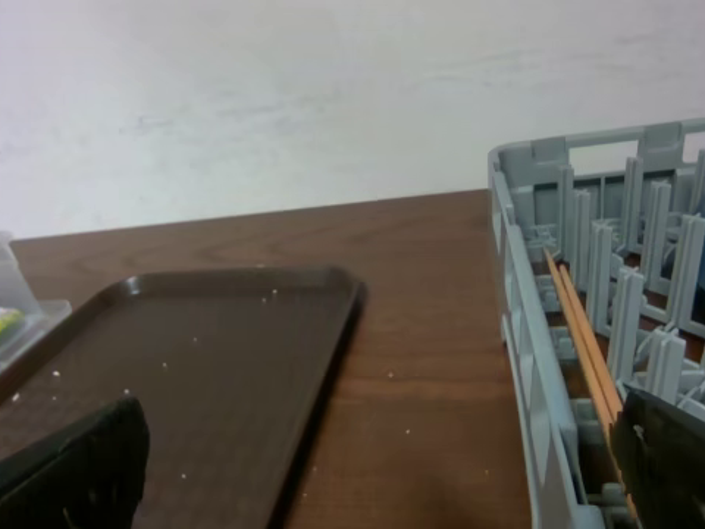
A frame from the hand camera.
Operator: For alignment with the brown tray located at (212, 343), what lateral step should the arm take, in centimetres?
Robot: 14.4 cm to the left
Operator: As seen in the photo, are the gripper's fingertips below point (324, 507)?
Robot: no
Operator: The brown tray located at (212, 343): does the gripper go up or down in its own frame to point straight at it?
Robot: down
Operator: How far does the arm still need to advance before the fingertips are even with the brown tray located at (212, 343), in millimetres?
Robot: roughly 279 mm
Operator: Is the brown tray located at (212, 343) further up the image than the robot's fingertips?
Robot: yes
